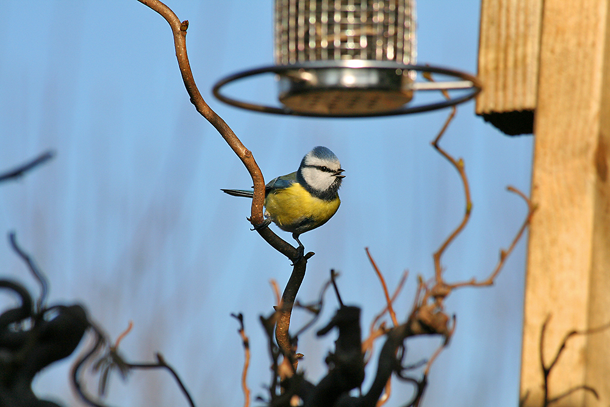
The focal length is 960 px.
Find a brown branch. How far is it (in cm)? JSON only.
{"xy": [466, 193], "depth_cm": 68.4}
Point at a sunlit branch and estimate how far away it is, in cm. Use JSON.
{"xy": [384, 288], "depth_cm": 59.9}
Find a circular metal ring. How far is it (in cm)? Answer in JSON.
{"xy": [358, 63], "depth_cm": 58.9}
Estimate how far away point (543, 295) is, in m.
0.637
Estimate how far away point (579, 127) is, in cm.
64.8
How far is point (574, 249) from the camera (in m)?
0.637
